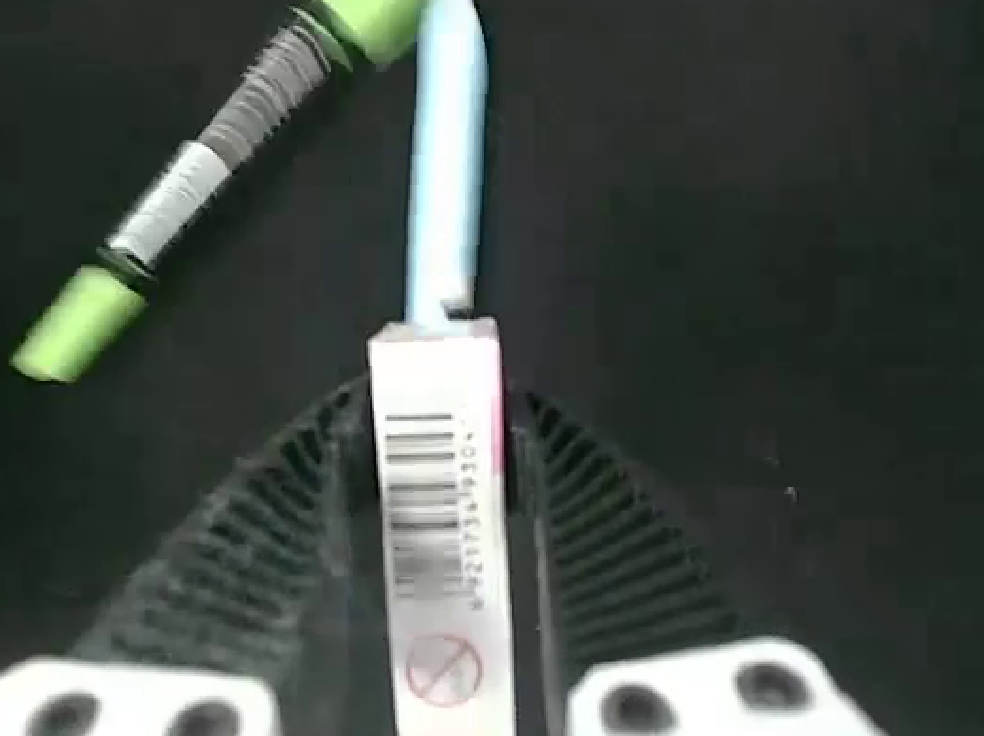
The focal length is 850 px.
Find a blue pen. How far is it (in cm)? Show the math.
Location: (448, 136)
Edges: (412, 146), (482, 150)
Apparent size = √((482 − 412)² + (150 − 146)²) = 70 px
Real size ≈ 1.6 cm
Depth = focal length × real size / apparent size = 850 × 1.6 / 70 = 19.4 cm
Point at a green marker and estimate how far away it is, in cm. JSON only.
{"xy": [250, 136], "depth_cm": 19.8}
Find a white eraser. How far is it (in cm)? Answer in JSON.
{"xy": [439, 514], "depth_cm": 12.5}
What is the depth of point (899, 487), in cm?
19.9
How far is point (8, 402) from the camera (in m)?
0.193
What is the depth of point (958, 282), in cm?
20.3
